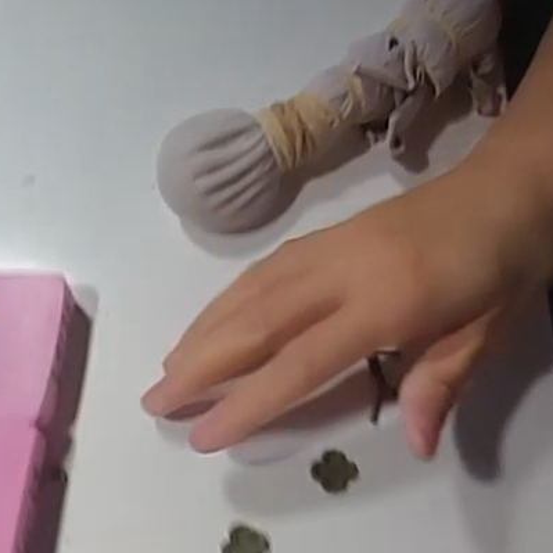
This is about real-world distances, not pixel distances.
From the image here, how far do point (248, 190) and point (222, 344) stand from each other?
0.070 meters

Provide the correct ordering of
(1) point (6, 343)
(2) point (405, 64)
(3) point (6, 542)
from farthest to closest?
(2) point (405, 64) > (1) point (6, 343) > (3) point (6, 542)

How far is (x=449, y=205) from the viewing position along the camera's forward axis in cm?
26.5

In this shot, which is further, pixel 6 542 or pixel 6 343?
pixel 6 343

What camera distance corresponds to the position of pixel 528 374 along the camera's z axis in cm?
28.9

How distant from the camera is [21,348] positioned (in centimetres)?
27.7

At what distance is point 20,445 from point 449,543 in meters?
0.145

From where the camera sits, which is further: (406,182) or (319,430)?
(406,182)

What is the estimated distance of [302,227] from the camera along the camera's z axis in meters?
0.325

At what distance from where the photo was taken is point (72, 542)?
10.46 inches

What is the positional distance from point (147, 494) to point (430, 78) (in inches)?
7.67

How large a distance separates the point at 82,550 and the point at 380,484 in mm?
100

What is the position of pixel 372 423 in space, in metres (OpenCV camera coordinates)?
(0.035, 0.052, 0.285)

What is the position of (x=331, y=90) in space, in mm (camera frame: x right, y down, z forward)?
(23, -76, 310)

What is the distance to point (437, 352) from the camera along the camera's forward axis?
0.834 feet

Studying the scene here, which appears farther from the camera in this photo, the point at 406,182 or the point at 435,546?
the point at 406,182

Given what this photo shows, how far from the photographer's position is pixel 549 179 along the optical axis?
0.264 meters

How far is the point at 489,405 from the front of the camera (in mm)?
285

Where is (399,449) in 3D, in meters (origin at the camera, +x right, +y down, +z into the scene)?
(0.044, 0.060, 0.281)

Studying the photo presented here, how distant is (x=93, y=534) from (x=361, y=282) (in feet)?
0.393

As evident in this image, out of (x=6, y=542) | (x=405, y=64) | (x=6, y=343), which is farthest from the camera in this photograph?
(x=405, y=64)

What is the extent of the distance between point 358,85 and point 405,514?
0.526ft

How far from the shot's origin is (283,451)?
0.921ft
